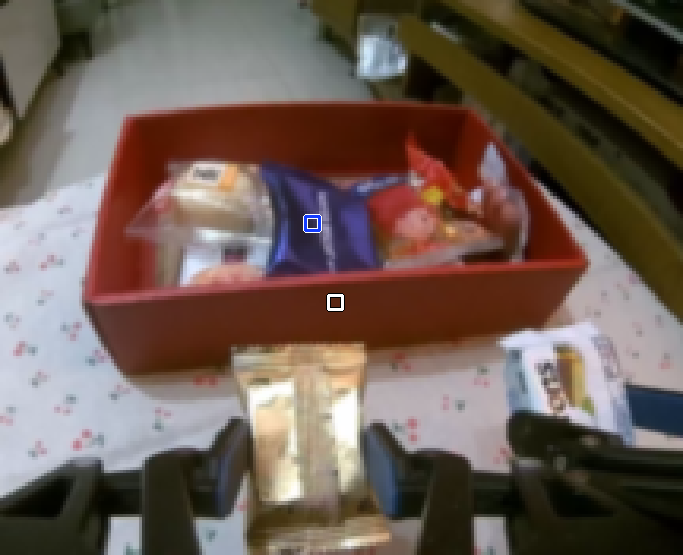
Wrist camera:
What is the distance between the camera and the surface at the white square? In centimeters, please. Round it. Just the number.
23
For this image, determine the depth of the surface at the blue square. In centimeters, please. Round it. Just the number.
27
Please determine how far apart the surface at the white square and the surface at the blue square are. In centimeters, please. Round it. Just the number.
6
